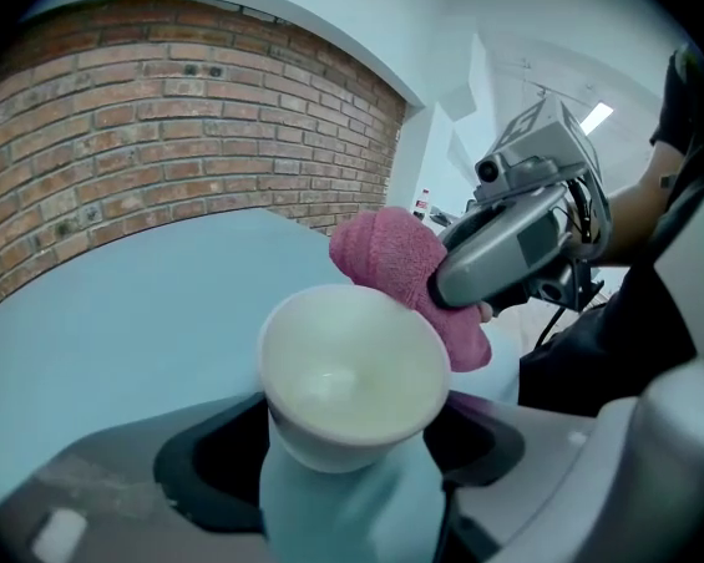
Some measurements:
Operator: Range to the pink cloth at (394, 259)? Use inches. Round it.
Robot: It's about 4 in away.
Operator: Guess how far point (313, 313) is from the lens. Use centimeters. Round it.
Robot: Maybe 10 cm.
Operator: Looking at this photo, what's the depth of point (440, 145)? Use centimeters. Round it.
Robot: Depth: 100 cm.
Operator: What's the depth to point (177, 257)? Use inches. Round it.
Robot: Roughly 10 in from the viewpoint.
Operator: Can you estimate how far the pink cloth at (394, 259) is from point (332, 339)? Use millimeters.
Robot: My estimate is 56 mm.
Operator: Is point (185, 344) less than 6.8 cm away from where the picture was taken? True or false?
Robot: False
